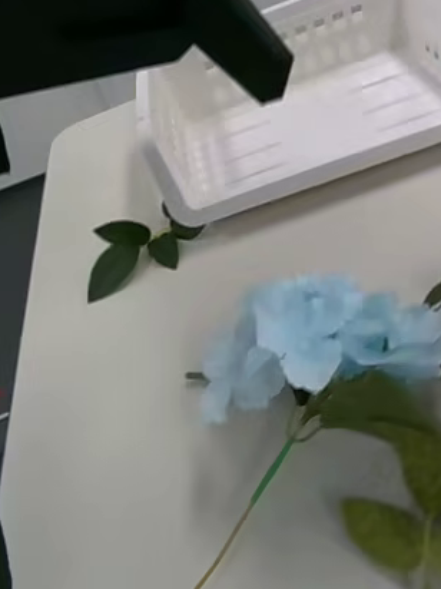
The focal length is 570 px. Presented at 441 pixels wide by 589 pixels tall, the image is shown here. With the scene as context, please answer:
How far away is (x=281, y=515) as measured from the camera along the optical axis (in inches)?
14.11

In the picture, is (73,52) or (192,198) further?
(192,198)

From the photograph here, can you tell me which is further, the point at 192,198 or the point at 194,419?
the point at 192,198

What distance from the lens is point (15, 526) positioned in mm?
418

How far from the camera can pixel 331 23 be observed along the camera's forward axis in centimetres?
68.8

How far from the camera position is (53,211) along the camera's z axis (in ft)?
2.376

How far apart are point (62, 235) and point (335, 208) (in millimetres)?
328

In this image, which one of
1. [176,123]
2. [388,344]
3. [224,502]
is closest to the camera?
[388,344]

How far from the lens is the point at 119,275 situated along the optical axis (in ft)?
1.880

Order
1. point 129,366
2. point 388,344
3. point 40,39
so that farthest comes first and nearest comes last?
1. point 129,366
2. point 388,344
3. point 40,39

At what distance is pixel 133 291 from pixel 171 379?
12.5cm

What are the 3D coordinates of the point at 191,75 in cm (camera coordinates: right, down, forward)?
(-3.8, -28.4, 71.0)

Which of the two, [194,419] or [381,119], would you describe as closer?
[194,419]

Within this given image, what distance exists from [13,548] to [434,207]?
0.432 metres

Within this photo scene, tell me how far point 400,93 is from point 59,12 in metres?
0.535

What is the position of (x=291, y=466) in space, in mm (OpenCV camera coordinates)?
(47, 112, 378)

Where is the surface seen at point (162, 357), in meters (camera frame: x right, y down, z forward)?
(-0.049, 0.052, 0.483)

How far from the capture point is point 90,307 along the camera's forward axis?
1.842 feet

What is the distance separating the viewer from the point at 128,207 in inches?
26.49

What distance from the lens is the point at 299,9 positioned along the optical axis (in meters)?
0.672

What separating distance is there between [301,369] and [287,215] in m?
0.299

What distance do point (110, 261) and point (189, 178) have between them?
0.130 meters

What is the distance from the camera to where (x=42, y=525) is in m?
0.412
